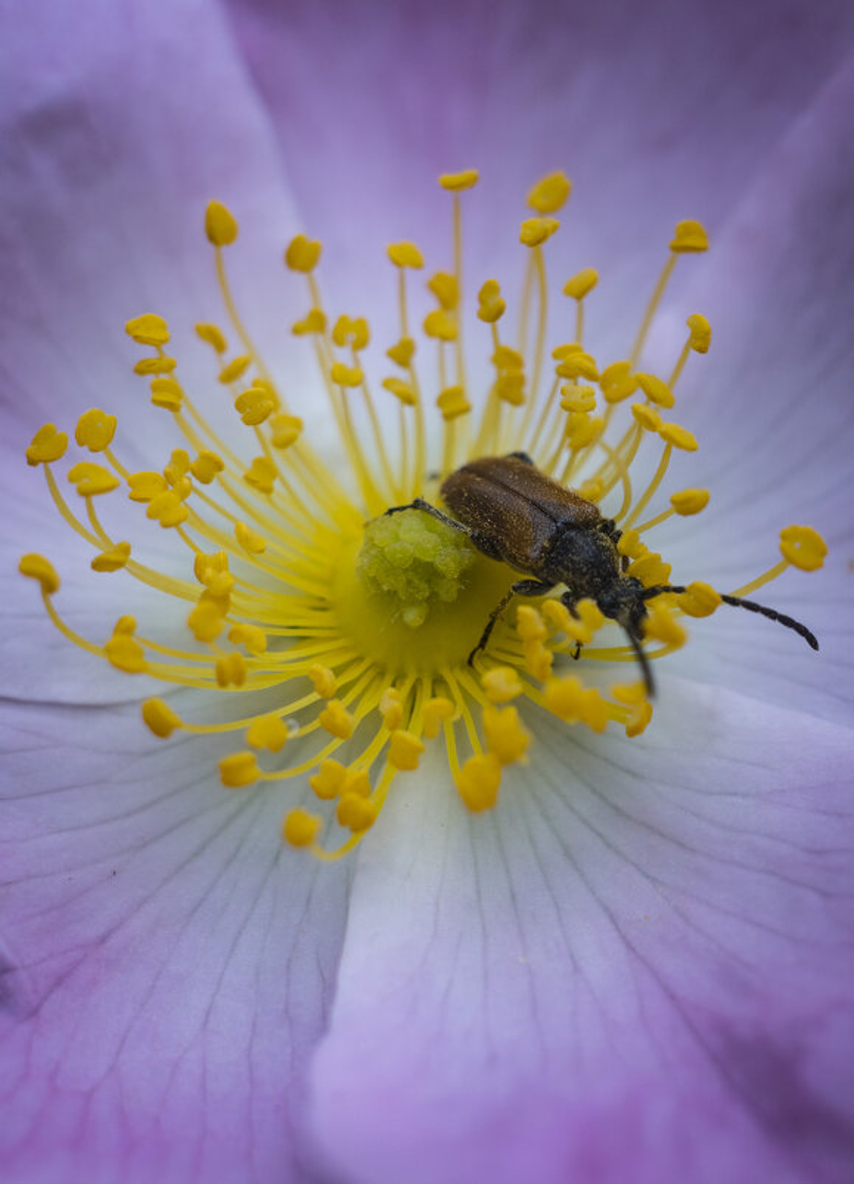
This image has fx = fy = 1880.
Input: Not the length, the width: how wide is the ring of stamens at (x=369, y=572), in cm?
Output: Probably around 1.6 centimeters.
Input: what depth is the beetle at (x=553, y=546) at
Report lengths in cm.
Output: Maybe 4.4 centimeters.
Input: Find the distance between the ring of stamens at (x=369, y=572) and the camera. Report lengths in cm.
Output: Depth: 4.5 centimeters.
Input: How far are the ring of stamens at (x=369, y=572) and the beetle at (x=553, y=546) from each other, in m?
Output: Roughly 0.005 meters in a straight line.
